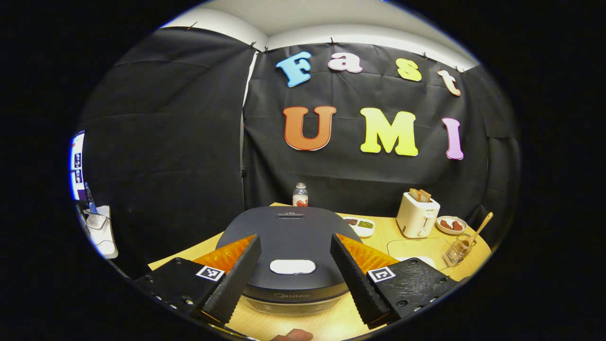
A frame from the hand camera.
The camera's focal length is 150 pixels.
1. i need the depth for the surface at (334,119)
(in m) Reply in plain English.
0.757 m or so.
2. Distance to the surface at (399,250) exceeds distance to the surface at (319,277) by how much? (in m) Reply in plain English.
Around 0.221 m deeper.
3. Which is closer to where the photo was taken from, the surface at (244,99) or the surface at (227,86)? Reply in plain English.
Pretty sure it's the surface at (227,86).
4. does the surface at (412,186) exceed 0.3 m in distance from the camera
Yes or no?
yes
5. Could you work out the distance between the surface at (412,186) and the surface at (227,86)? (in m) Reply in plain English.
I get 1.271 m.
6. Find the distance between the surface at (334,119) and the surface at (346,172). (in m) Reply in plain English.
Just about 0.331 m.
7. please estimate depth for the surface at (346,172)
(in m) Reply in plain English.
0.755 m, roughly.
